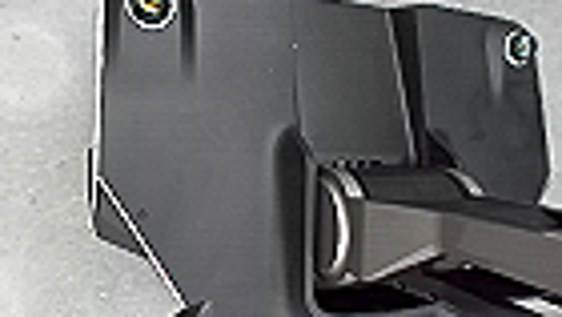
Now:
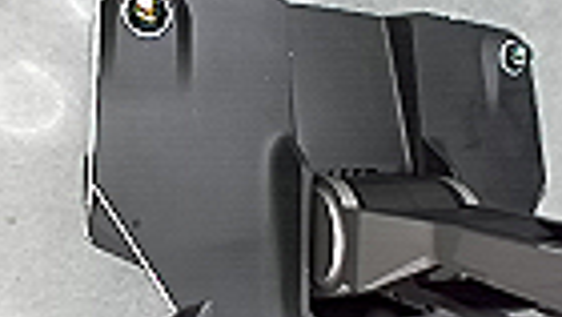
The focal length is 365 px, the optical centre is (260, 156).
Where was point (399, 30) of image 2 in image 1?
[403, 21]
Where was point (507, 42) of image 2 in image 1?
[511, 34]
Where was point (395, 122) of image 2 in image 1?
[399, 114]
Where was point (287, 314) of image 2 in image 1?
[291, 306]
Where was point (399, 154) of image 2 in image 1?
[403, 146]
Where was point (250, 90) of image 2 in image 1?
[254, 82]
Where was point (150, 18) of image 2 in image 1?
[154, 10]
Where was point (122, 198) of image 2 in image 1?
[126, 188]
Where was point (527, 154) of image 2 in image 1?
[531, 146]
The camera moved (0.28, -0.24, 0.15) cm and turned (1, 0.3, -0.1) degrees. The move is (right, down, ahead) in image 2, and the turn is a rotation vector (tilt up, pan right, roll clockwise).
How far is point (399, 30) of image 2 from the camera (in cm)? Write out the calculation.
In image 1: (403, 21)
Lens distortion: small
With the camera's turn undone = (403, 21) rotated by (-1, -0.3, 0.1) degrees = (400, 29)
Shift in x = 400 - 399 = 1 px, too small to triangulate
Depth by eye ~ 55.0 cm
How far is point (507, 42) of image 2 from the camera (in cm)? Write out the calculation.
In image 1: (511, 34)
Lens distortion: small
With the camera's turn undone = (511, 34) rotated by (-1, -0.3, 0.1) degrees = (507, 42)
Shift in x = 507 - 507 = 0 px, too small to triangulate
Depth by eye ~ 56.3 cm
